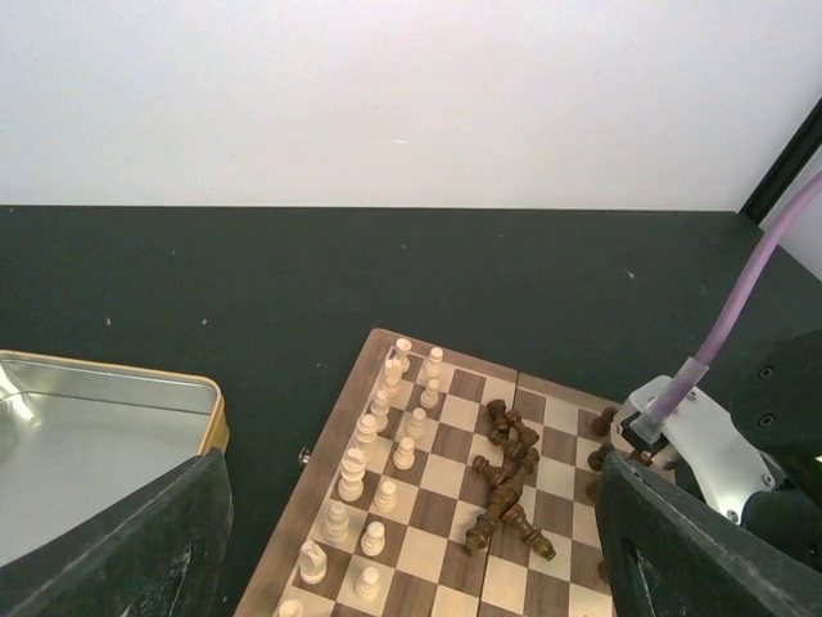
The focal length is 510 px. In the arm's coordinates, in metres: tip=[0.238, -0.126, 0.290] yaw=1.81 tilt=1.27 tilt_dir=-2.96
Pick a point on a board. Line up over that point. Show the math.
Board: at (429, 577)
Spot straight below the gripper: below the picture
Offset right in the picture ≈ 0.052 m
Offset up in the picture ≈ 0.074 m
Picture right, in the arm's axes = (cos(yaw), sin(yaw)) = (cos(1.81), sin(1.81)) = (-0.237, 0.972)
Picture up, in the arm's axes = (-sin(yaw), cos(yaw)) = (-0.972, -0.237)
Move = offset right * picture right + offset up * picture up = 0.052 * (-0.237, 0.972) + 0.074 * (-0.972, -0.237) = (-0.084, 0.033) m
Target = tip + move = (0.238, -0.126) + (-0.084, 0.033) = (0.154, -0.093) m
Length of the move = sqrt((-0.084)^2 + 0.033^2) = 0.090 m
Lined up already (within 0.02 m)? 0.090 >= 0.02, so no
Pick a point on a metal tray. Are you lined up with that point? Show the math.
Metal tray: at (90, 429)
Spot straight below the gripper: below the picture
Offset right in the picture ≈ -0.214 m
Offset up in the picture ≈ 0.175 m
Picture right, in the arm's axes = (cos(yaw), sin(yaw)) = (cos(1.81), sin(1.81)) = (-0.237, 0.972)
Picture up, in the arm's axes = (-sin(yaw), cos(yaw)) = (-0.972, -0.237)
Move = offset right * picture right + offset up * picture up = -0.214 * (-0.237, 0.972) + 0.175 * (-0.972, -0.237) = (-0.119, -0.249) m
Target = tip + move = (0.238, -0.126) + (-0.119, -0.249) = (0.119, -0.375) m
Length of the move = sqrt((-0.119)^2 + (-0.249)^2) = 0.276 m
Lined up (within 0.02 m)? 0.276 >= 0.02, so no
